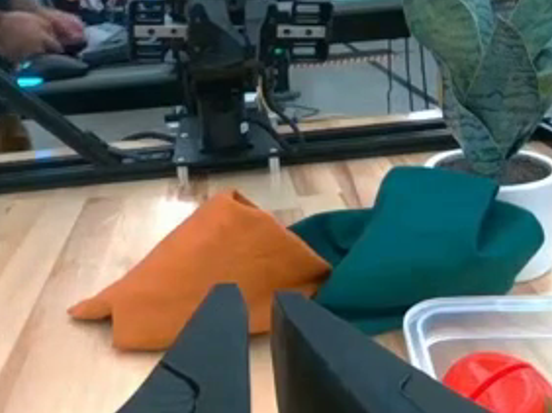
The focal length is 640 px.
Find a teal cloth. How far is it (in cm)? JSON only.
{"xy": [441, 241], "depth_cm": 39.4}
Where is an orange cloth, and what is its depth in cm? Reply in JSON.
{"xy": [228, 247], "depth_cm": 41.2}
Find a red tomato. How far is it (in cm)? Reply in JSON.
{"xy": [494, 378], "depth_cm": 28.6}
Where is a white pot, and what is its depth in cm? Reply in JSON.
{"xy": [537, 194], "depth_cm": 43.6}
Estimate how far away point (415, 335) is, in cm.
30.6
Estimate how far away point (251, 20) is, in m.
0.572
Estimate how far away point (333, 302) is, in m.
0.421
